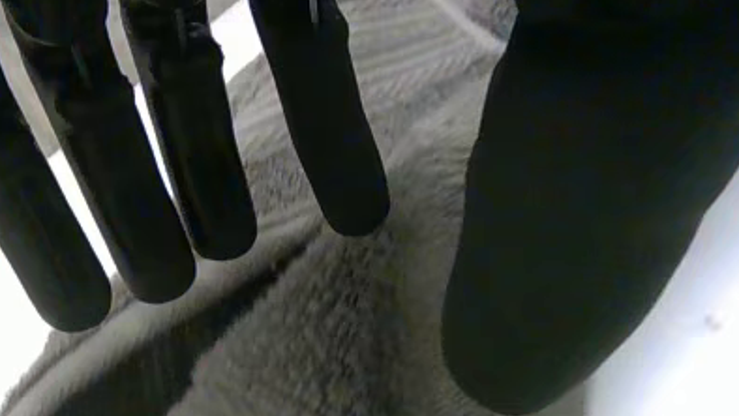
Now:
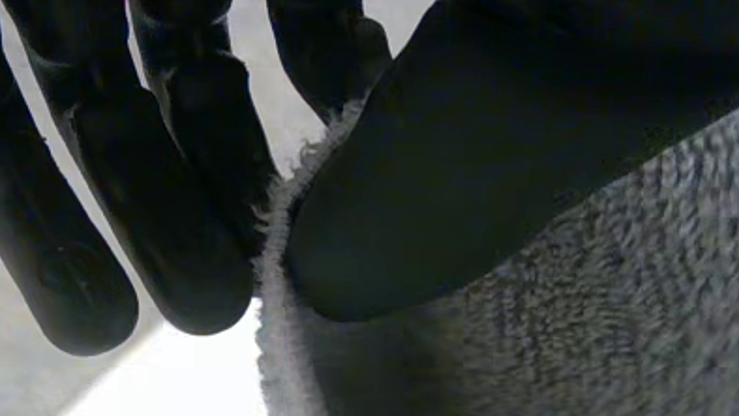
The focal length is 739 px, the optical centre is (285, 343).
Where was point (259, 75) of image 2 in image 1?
out of view
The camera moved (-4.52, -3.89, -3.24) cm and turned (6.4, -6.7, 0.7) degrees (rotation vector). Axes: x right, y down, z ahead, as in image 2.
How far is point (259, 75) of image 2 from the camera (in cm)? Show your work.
In image 1: out of view, so can't triangulate
Depth ≈ 72.6 cm
